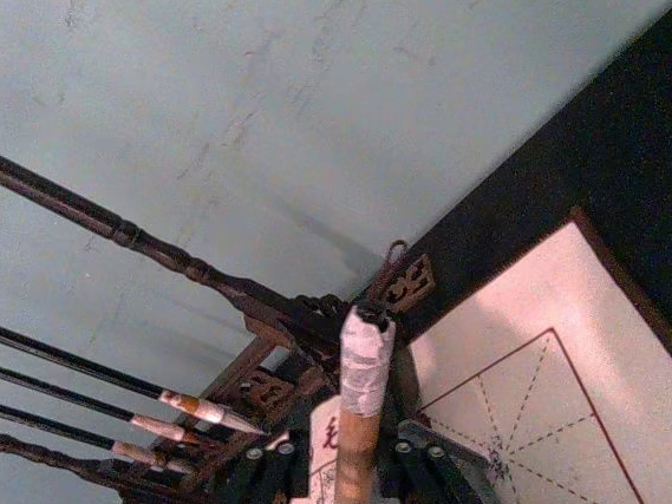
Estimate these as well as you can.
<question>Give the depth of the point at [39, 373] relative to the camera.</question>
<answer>19.6 inches</answer>
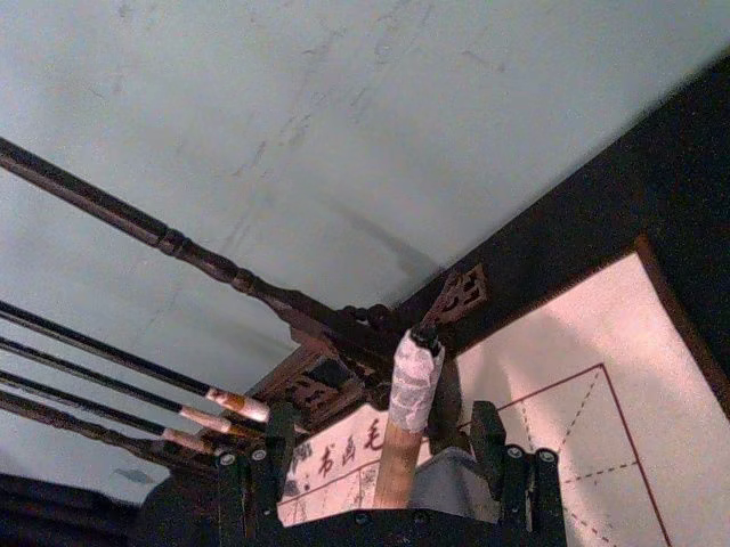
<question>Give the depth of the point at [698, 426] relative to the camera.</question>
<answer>7.2 inches</answer>
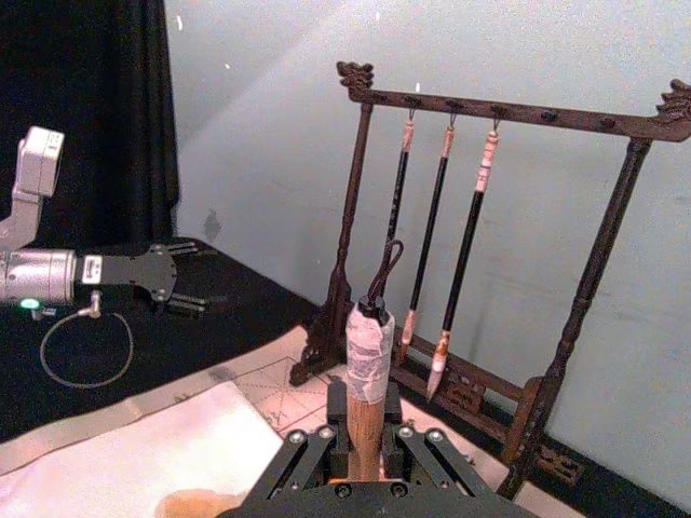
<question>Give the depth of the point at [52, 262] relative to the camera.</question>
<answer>16.2 inches</answer>
